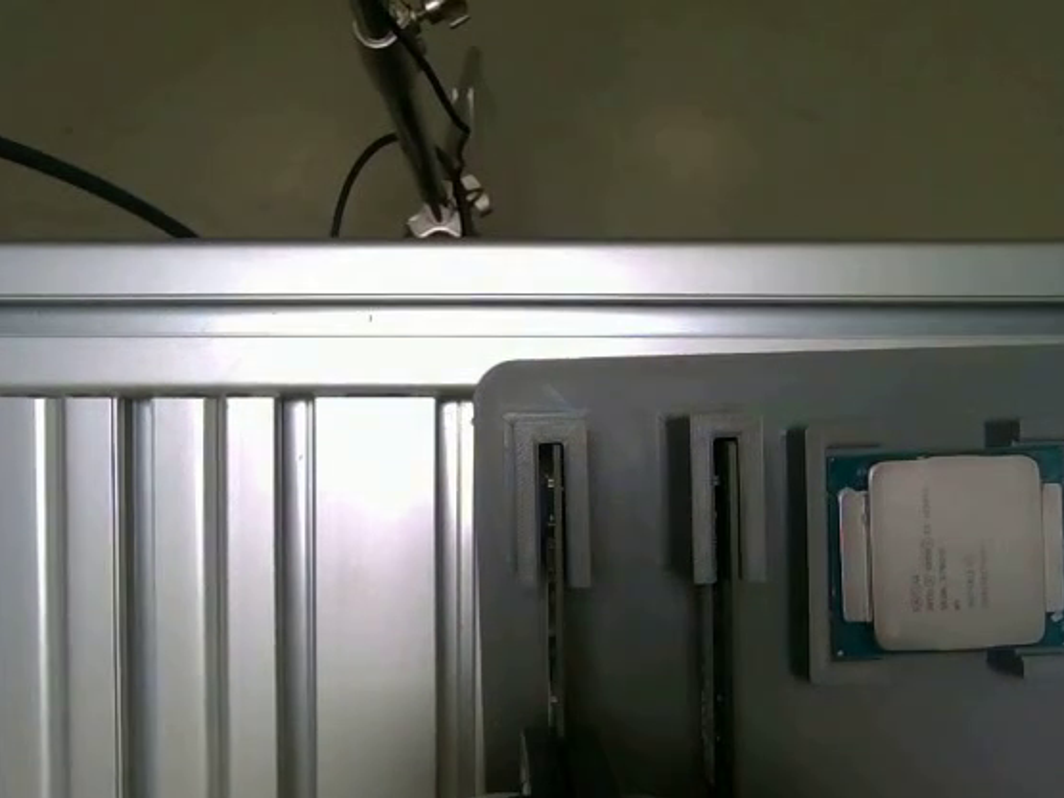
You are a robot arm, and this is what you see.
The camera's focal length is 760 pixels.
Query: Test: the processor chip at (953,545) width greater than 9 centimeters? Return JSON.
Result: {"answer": false}
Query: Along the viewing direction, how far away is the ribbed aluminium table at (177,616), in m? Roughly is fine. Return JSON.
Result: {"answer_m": 0.19}
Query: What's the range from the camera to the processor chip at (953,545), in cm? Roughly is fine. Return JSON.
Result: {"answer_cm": 16}
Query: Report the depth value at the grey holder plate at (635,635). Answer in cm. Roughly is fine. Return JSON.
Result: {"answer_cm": 17}
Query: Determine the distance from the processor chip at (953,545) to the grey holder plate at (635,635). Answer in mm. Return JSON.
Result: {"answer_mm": 72}
